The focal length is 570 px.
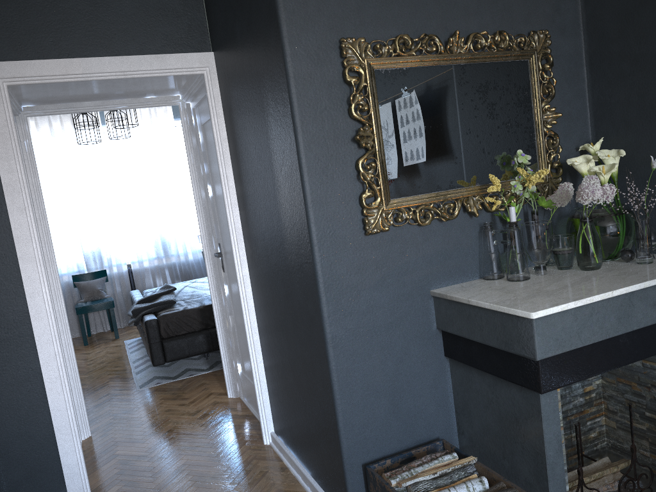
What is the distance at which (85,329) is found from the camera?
7.21 m

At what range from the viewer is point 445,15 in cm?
239

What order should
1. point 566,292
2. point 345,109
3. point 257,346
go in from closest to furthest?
point 566,292 < point 345,109 < point 257,346

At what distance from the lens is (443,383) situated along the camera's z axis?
8.20 ft

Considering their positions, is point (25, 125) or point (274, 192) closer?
point (274, 192)

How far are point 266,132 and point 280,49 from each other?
431 millimetres

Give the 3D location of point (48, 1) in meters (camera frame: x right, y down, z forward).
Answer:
(-1.39, -1.26, 2.82)

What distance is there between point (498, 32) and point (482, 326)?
1270 mm

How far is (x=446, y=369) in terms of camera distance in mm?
2501

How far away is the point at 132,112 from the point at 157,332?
3641 millimetres

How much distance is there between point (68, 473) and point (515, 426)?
7.44 feet

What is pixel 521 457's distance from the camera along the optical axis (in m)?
2.15

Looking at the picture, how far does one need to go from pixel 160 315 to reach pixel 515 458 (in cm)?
354

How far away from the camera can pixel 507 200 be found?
2.54 meters

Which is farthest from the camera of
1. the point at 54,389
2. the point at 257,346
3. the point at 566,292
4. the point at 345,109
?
the point at 257,346

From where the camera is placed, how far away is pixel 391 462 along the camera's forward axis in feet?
7.74

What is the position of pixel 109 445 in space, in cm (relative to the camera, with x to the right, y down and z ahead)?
(-143, 124, 370)

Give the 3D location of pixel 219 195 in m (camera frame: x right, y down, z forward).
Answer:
(-0.72, -0.40, 3.76)

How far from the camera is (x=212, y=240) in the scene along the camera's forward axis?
4.11m

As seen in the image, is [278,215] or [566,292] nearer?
[566,292]

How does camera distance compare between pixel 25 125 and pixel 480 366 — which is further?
pixel 25 125

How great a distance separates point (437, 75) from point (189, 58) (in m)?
1.42

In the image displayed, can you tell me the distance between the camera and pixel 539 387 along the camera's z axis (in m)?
1.96
